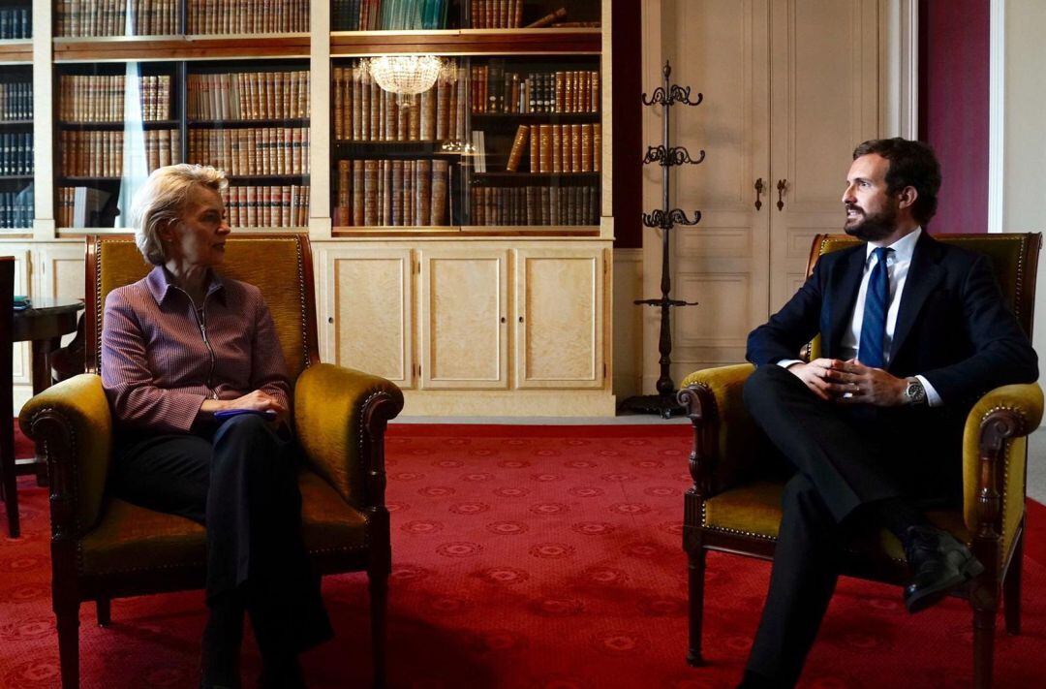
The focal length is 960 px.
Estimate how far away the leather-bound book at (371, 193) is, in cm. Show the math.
Edges: (371, 160), (371, 226)
Actual span: about 34.1 cm
Apparent span = 226 - 160 = 66 px
Depth = focal length * actual span / apparent span = 960 * 34.1 / 66 = 496.0 cm
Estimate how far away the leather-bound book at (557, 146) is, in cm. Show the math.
Edges: (556, 124), (557, 173)
Actual span: about 24.9 cm
Apparent span = sqrt((557 - 556)^2 + (173 - 124)^2) = 49 px
Depth = focal length * actual span / apparent span = 960 * 24.9 / 49 = 487.8 cm
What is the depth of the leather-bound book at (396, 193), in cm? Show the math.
Edges: (398, 161), (396, 225)
Actual span: about 33.7 cm
Apparent span = sqrt((398 - 396)^2 + (225 - 161)^2) = 64 px
Depth = focal length * actual span / apparent span = 960 * 33.7 / 64 = 505.5 cm
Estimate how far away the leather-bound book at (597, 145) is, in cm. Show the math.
Edges: (597, 123), (597, 172)
Actual span: about 25.3 cm
Apparent span = 172 - 123 = 49 px
Depth = focal length * actual span / apparent span = 960 * 25.3 / 49 = 495.7 cm
